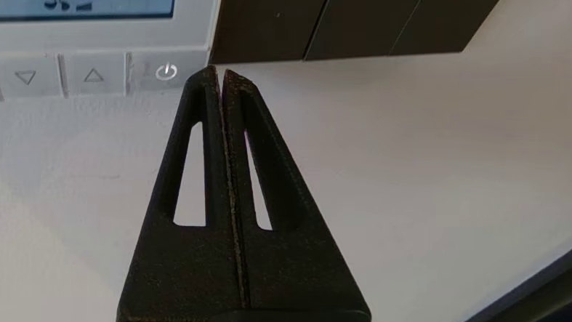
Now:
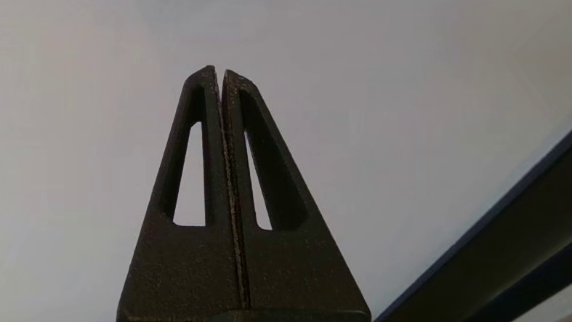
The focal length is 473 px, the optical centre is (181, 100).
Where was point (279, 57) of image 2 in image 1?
hidden
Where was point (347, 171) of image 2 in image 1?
hidden
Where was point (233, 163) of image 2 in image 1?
on the gripper
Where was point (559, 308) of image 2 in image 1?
out of view
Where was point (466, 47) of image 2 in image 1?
[499, 145]
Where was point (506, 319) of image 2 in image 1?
out of view
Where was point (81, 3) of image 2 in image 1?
out of view
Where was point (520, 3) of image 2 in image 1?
out of view
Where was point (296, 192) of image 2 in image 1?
on the gripper
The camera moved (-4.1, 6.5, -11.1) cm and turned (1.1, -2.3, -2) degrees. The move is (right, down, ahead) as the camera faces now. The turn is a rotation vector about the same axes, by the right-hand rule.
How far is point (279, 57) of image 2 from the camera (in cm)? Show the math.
Match in image 1: hidden, so can't triangulate
Depth ~ 30.0 cm
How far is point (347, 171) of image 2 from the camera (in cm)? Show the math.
Match in image 1: hidden, so can't triangulate
Depth ~ 40.4 cm
